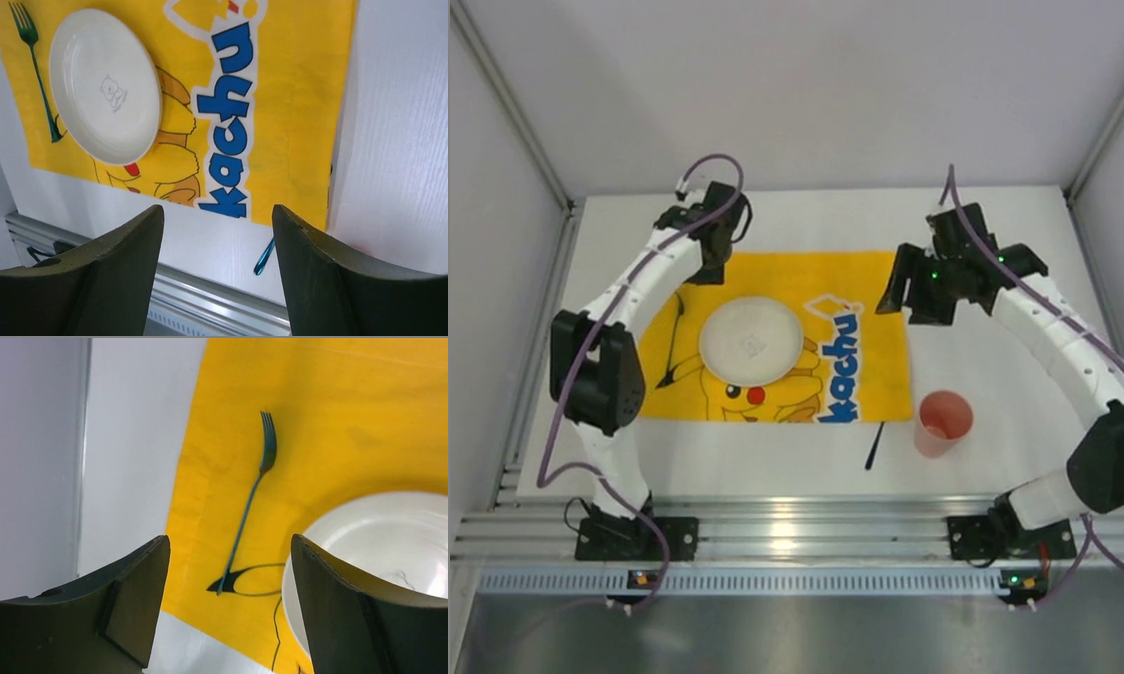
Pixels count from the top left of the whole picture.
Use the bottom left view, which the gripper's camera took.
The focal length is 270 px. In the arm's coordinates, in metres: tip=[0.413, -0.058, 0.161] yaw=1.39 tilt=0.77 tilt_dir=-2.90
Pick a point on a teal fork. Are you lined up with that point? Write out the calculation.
Teal fork: pixel (269, 454)
Spot straight below the gripper: (280, 502)
Gap right in the picture ≈ -0.013 m
Gap up in the picture ≈ 0.047 m
Picture right, in the arm's axes = (cos(yaw), sin(yaw)) = (cos(1.39), sin(1.39)) = (0.180, 0.984)
Picture up, in the arm's axes = (-sin(yaw), cos(yaw)) = (-0.984, 0.180)
Move = gap right * picture right + gap up * picture up = -0.013 * (0.180, 0.984) + 0.047 * (-0.984, 0.180) = (-0.049, -0.004) m
Target = tip + move = (0.413, -0.058) + (-0.049, -0.004) = (0.364, -0.062) m
Distance to move = sqrt((-0.049)^2 + (-0.004)^2) = 0.049 m
Lined up (within 0.02 m)? 0.049 >= 0.02, so no
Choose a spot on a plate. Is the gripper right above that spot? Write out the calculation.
Plate: pixel (377, 549)
Spot straight below the gripper: (280, 502)
Gap right in the picture ≈ 0.090 m
Gap up in the picture ≈ -0.036 m
Picture right, in the arm's axes = (cos(yaw), sin(yaw)) = (cos(1.39), sin(1.39)) = (0.180, 0.984)
Picture up, in the arm's axes = (-sin(yaw), cos(yaw)) = (-0.984, 0.180)
Move = gap right * picture right + gap up * picture up = 0.090 * (0.180, 0.984) + (-0.036) * (-0.984, 0.180) = (0.052, 0.082) m
Target = tip + move = (0.413, -0.058) + (0.052, 0.082) = (0.465, 0.024) m
Distance to move = sqrt(0.052^2 + 0.082^2) = 0.097 m
Lined up (within 0.02 m)? 0.097 >= 0.02, so no
